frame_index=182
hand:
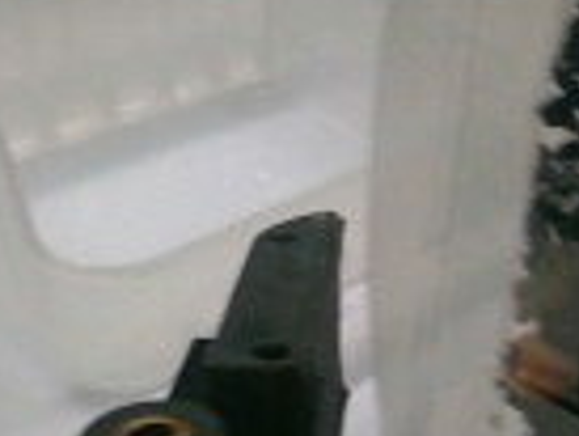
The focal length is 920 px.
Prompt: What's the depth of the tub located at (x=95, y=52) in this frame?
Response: Around 34.2 centimeters.

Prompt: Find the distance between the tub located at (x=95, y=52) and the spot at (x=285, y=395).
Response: Around 28.5 centimeters.

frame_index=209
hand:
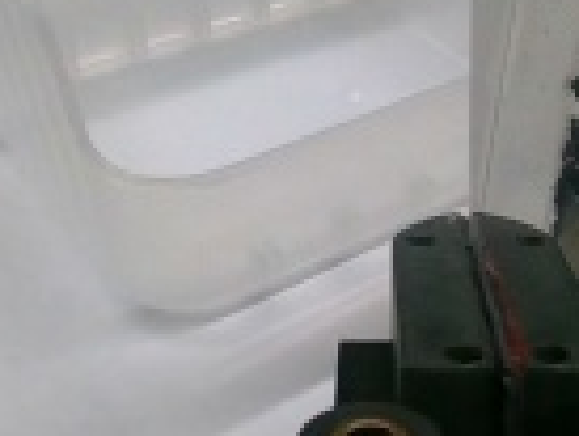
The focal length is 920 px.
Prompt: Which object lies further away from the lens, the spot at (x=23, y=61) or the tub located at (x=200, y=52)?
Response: The tub located at (x=200, y=52).

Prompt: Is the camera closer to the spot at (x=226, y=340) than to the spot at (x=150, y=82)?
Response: Yep.

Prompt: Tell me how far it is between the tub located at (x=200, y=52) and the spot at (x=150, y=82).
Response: Around 2.5 centimeters.

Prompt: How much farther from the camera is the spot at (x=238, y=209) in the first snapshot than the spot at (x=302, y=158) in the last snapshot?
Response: 10.8 centimeters.

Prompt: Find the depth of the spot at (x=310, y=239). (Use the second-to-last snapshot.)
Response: Around 10.2 centimeters.

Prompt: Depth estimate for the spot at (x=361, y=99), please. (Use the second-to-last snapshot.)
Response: Around 35.8 centimeters.

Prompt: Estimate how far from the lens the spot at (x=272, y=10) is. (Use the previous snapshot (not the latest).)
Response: Around 37.7 centimeters.

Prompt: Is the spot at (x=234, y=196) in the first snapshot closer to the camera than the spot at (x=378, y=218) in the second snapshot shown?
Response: Nope.

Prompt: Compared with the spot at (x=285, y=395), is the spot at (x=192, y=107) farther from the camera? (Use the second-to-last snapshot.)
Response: Yep.

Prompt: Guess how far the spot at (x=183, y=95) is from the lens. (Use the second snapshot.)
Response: Around 31.3 centimeters.

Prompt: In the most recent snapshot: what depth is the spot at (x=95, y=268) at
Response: Around 24.6 centimeters.

